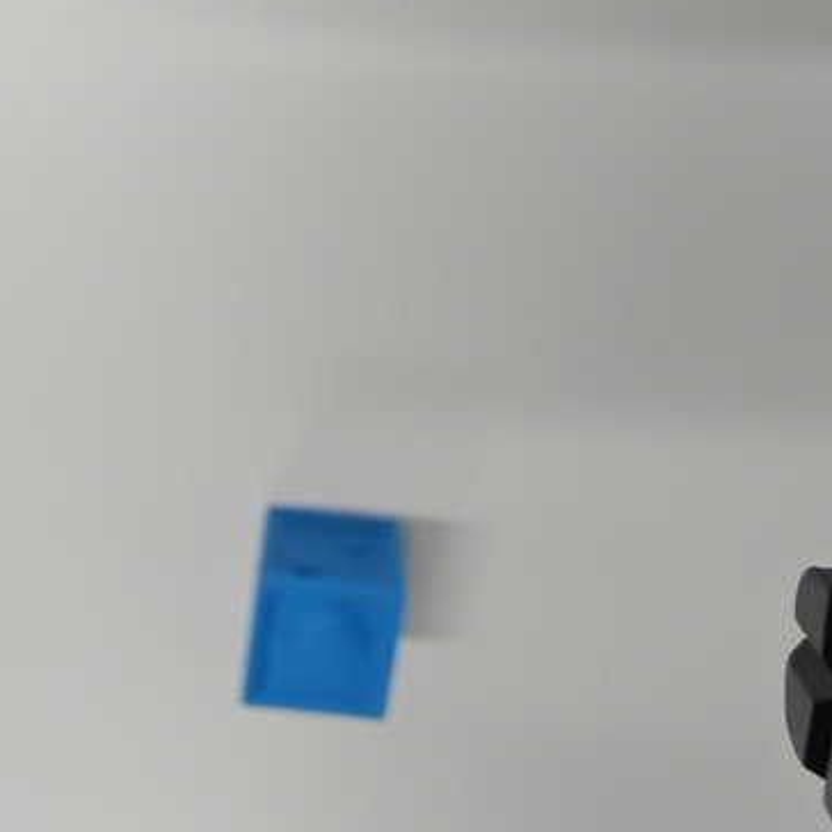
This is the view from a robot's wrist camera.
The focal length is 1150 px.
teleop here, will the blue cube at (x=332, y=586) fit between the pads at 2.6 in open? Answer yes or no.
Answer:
Yes.
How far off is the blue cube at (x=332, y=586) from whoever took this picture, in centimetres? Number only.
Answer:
41.1
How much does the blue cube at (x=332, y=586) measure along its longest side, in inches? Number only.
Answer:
2.9
